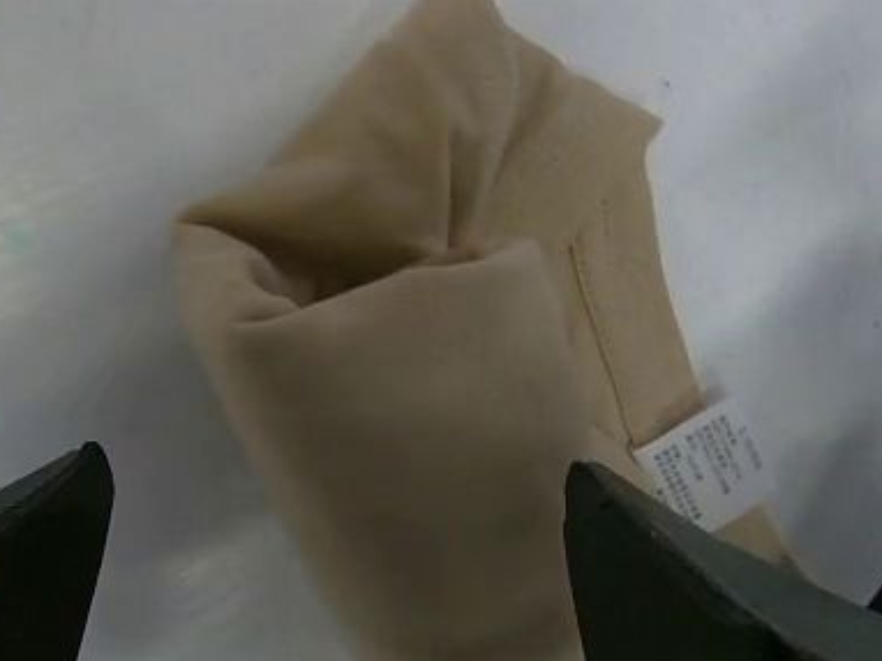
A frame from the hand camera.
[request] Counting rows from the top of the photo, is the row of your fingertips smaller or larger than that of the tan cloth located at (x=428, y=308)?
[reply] Larger.
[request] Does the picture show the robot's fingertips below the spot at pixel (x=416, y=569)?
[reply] No.
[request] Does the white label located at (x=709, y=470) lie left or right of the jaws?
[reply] Right.
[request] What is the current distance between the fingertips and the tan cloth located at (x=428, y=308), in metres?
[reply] 0.036 m.
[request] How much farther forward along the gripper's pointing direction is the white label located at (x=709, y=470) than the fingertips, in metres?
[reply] 0.055 m.
